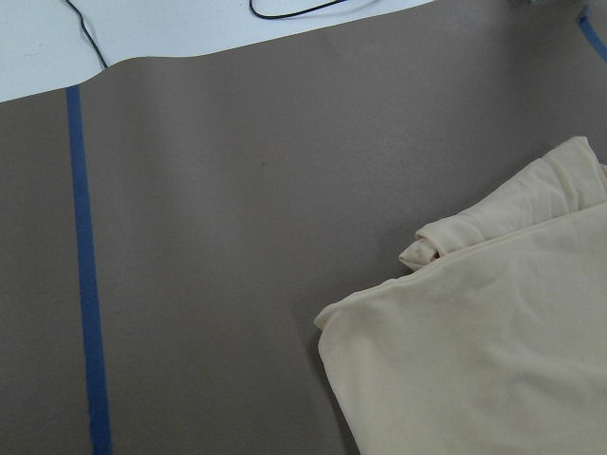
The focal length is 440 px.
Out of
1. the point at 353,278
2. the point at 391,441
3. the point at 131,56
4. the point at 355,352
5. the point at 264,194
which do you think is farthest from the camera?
the point at 131,56

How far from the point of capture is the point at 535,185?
0.28 meters

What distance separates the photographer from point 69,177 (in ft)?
0.97

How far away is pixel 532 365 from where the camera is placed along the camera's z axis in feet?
0.76

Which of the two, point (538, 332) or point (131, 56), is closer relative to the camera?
point (538, 332)

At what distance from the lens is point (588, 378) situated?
0.750 feet

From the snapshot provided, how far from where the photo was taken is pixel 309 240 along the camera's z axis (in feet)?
0.89

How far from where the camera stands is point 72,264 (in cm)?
26.5

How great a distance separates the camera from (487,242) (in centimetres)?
26.5

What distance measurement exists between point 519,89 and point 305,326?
23.6cm

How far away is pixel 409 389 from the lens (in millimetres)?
228

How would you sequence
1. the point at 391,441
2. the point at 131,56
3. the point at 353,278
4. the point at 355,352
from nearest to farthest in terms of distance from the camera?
the point at 391,441 → the point at 355,352 → the point at 353,278 → the point at 131,56

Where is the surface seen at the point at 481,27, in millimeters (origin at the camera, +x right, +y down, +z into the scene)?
(143, -165, 356)

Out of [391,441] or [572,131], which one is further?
[572,131]

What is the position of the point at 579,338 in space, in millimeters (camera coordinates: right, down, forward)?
(150, 59, 238)

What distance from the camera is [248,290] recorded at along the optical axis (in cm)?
25.6

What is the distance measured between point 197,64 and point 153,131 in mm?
70

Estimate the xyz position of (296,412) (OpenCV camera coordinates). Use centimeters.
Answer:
(-0.4, 9.3, 22.4)

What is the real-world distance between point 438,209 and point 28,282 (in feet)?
0.83

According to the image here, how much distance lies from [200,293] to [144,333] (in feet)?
0.12

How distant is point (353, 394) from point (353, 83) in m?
0.22

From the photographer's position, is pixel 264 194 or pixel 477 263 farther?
pixel 264 194

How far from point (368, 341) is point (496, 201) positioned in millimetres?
123
